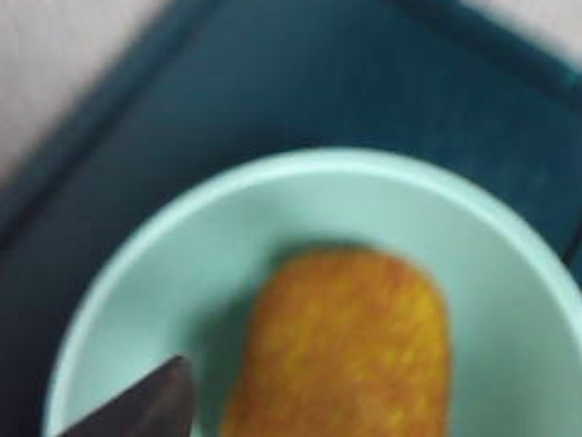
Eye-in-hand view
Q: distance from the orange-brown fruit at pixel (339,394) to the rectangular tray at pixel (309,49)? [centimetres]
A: 13.0 centimetres
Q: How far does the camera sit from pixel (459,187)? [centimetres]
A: 21.0 centimetres
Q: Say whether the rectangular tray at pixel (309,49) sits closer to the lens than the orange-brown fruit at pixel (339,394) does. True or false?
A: false
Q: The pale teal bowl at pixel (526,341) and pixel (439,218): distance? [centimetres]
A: 3.9 centimetres
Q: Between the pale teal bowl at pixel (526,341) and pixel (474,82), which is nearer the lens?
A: the pale teal bowl at pixel (526,341)
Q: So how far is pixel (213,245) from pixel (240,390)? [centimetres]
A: 4.1 centimetres
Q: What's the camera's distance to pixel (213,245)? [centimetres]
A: 22.7 centimetres
